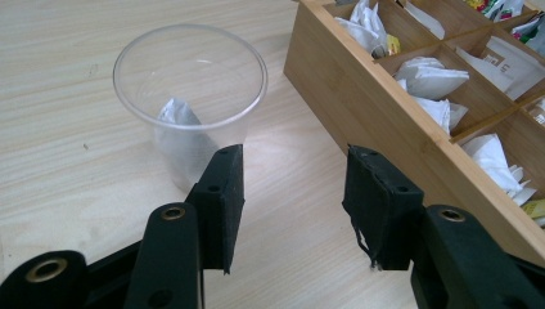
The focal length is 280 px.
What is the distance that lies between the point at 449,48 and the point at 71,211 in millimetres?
290

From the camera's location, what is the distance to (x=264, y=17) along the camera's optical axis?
323 millimetres

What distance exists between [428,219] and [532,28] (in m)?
0.29

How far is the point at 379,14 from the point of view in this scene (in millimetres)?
246

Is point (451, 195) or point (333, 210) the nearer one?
point (451, 195)

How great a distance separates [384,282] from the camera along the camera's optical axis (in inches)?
7.27

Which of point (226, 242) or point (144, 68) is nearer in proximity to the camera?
point (226, 242)

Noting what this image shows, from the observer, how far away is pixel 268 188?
209mm

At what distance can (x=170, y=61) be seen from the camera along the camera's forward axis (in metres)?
0.16

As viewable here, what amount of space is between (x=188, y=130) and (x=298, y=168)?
4.59 inches

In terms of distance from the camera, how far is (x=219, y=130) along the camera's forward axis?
0.13 meters

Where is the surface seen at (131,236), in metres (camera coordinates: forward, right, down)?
(0.178, -0.090, 0.052)

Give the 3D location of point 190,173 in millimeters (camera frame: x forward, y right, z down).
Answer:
(169, -49, 11)

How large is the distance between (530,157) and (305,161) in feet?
0.50

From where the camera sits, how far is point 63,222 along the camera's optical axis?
0.18m

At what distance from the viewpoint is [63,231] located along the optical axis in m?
0.17

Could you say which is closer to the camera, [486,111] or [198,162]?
[198,162]

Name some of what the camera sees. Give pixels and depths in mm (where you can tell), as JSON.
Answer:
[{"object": "tea bag", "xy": [189, 147], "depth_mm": 139}, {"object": "clear plastic cup", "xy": [192, 97]}]
